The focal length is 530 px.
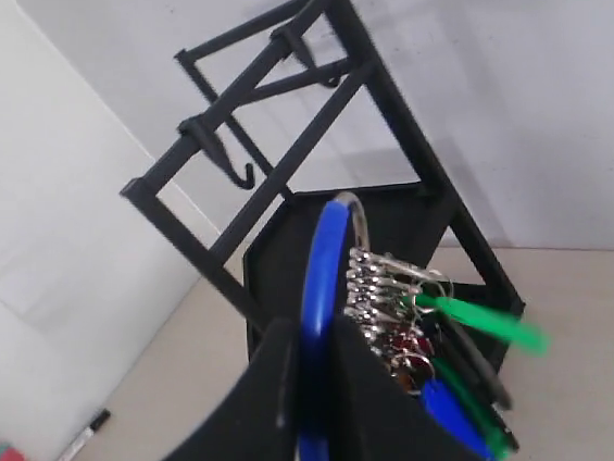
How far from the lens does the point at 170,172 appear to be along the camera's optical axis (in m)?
0.29

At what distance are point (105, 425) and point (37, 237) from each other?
0.33 metres

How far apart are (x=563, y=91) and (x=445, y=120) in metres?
0.12

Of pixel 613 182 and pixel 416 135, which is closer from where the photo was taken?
pixel 416 135

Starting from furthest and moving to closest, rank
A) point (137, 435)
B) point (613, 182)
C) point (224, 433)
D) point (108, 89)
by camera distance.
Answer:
point (108, 89), point (137, 435), point (613, 182), point (224, 433)

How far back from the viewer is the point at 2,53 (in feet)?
2.77

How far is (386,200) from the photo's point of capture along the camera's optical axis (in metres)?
0.55

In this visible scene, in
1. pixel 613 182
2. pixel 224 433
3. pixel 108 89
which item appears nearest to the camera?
pixel 224 433

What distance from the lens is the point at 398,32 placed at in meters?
0.49

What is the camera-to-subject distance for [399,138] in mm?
456

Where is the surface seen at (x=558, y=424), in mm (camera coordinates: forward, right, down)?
(470, 216, 167)

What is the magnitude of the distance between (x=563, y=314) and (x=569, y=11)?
0.29m

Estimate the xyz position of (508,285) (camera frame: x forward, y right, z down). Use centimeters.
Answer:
(54.5, 20.3, 5.5)

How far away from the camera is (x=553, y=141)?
19.38 inches

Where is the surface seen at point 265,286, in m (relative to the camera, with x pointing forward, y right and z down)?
(0.562, -0.043, 0.058)

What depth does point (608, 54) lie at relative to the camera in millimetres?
406

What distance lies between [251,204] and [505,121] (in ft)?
0.95

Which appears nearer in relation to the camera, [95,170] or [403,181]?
[403,181]

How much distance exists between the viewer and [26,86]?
0.87 meters

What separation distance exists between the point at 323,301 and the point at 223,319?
0.83 metres

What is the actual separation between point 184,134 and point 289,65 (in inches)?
12.77

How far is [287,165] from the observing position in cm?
35.7

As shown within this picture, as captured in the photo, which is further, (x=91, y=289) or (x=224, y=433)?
(x=91, y=289)
